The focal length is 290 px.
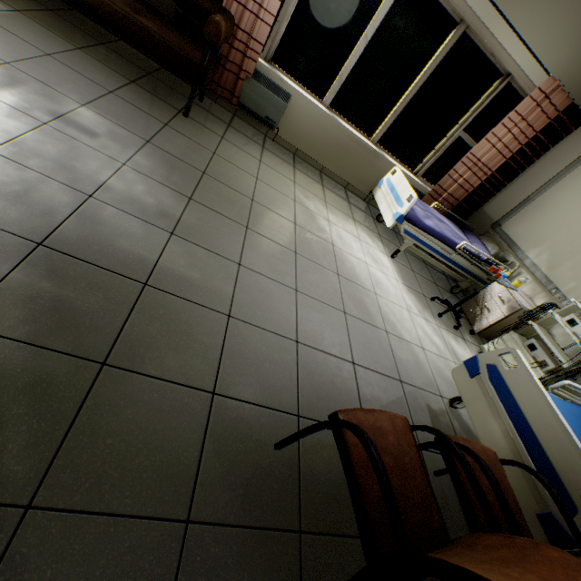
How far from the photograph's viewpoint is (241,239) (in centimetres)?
236

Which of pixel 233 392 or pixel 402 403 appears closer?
pixel 233 392

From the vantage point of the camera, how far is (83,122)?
7.17 ft

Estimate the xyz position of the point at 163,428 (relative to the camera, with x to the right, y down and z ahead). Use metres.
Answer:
(-0.53, 0.58, 1.22)

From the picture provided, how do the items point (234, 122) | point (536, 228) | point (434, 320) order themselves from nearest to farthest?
point (434, 320) < point (234, 122) < point (536, 228)

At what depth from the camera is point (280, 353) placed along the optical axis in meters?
1.83

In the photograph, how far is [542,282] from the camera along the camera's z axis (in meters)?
3.80

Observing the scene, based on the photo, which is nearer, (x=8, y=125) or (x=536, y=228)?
(x=8, y=125)

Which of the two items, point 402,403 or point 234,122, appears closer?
point 402,403

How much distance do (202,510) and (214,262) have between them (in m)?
1.39

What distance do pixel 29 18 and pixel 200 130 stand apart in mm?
1680

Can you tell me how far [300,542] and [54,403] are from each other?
1.14 m

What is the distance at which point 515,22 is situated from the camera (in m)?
3.43

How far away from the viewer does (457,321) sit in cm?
362

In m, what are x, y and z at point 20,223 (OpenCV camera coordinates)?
(-1.33, -0.33, 1.43)

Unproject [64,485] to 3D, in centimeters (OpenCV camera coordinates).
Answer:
(-75, 65, 96)

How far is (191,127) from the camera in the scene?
3.11 metres

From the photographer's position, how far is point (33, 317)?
3.98 feet

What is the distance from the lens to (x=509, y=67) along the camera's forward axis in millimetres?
3713

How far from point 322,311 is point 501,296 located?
8.91ft

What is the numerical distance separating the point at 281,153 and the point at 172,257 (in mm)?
3000

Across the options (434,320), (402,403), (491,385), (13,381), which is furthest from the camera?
(434,320)

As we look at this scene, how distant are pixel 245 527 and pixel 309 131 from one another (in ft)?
14.9
